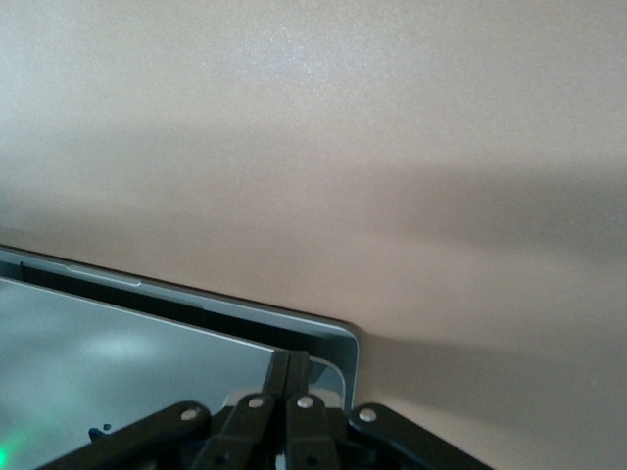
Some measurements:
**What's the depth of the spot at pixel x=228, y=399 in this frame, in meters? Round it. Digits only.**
0.18

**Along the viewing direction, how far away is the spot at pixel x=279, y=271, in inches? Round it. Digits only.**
7

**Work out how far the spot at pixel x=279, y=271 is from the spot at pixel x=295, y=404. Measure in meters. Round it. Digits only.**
0.08

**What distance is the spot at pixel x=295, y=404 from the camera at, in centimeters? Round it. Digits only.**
12

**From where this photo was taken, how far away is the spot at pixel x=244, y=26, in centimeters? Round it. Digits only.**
16

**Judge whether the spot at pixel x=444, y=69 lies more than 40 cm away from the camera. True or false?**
false

